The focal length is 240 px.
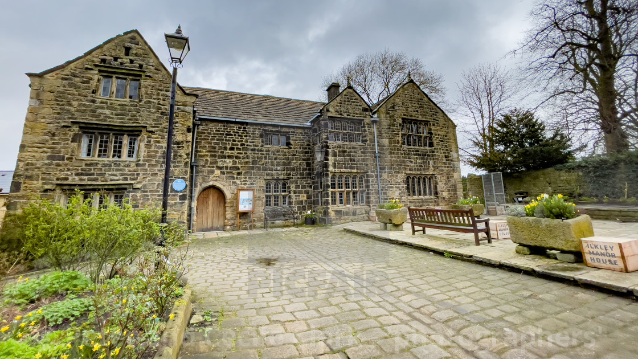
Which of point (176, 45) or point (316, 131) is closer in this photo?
point (176, 45)

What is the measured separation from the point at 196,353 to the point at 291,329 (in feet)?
3.30

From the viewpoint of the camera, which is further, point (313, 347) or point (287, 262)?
point (287, 262)

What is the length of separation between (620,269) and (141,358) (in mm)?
6573

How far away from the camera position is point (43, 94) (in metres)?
9.26

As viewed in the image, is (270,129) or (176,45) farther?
(270,129)

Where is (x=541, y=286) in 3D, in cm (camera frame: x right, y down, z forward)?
(352, 170, 379)

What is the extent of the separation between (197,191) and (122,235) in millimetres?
8264

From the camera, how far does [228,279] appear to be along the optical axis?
479cm

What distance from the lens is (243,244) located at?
28.1 feet

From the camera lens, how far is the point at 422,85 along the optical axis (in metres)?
24.2

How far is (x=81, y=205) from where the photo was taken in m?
4.59

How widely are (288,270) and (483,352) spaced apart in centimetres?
372

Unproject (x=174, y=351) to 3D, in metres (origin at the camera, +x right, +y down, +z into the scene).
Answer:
(-1.33, 1.58, 2.21)

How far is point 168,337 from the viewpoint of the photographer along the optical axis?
7.47 feet

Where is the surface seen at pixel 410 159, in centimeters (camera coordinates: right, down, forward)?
(592, -126, 1544)

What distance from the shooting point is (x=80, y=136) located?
9.62 metres

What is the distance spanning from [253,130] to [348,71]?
15952 mm

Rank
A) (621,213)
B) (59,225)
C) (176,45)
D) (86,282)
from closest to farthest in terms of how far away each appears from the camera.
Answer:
(86,282) < (59,225) < (176,45) < (621,213)

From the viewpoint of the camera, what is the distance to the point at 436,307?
330 centimetres

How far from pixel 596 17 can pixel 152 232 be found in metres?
19.1

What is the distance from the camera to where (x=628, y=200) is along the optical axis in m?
10.9

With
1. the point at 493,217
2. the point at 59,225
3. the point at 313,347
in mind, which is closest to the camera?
the point at 313,347
